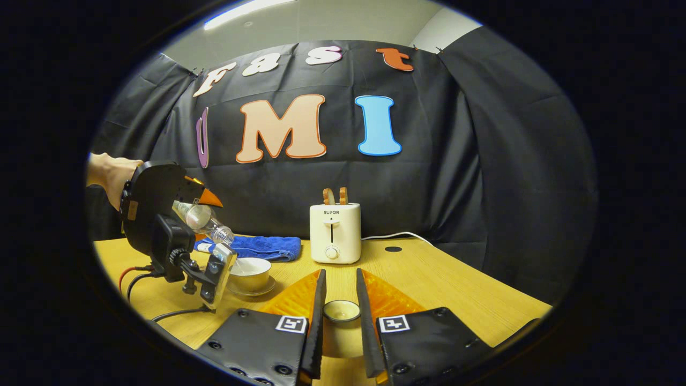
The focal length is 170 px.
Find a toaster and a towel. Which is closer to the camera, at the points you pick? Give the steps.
Toaster: pixel (334, 232), depth ~ 41.0 cm
Towel: pixel (262, 247), depth ~ 45.7 cm
Comparison: 41.0 < 45.7
Closer: toaster
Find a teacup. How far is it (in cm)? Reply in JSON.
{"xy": [251, 273], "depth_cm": 22.3}
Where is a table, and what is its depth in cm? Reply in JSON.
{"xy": [429, 277], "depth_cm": 29.5}
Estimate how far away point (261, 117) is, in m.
0.589
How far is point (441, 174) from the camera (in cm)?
60.0
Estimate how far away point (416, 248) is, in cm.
51.6
